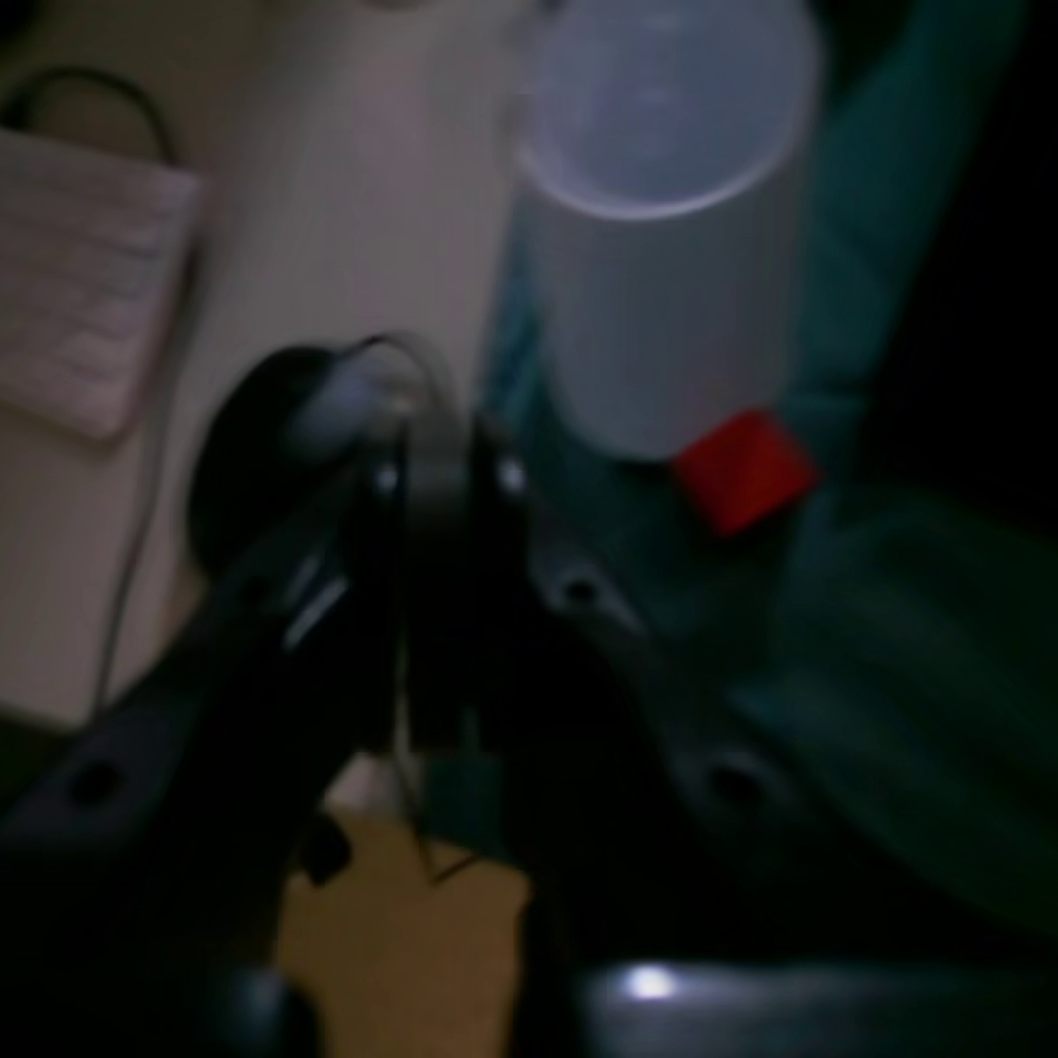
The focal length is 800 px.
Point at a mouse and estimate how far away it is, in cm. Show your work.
Position in the image: (291, 423)
Opposite edges: (186, 520), (363, 358)
Apparent size = √((363 − 186)² + (520 − 358)²) = 240 px
Actual size ≈ 8.9 cm
Distance = focal length × actual size ÷ apparent size = 800 × 8.9 ÷ 240 = 29.7 cm
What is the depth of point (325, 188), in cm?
33.3
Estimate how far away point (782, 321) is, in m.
0.220
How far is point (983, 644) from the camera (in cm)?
23.3
